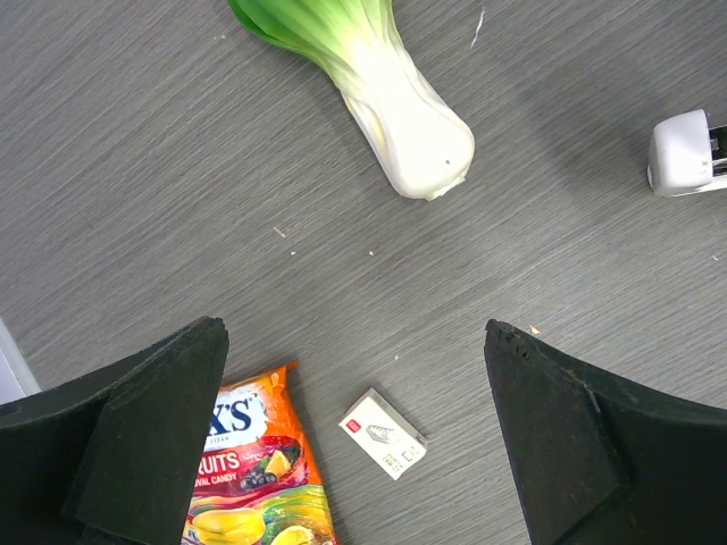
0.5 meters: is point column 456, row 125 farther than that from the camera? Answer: nope
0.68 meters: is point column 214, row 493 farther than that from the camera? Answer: nope
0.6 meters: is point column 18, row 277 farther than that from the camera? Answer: nope
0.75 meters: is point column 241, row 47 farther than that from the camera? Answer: nope
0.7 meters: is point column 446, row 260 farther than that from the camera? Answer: nope
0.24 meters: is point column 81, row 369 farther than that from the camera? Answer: yep
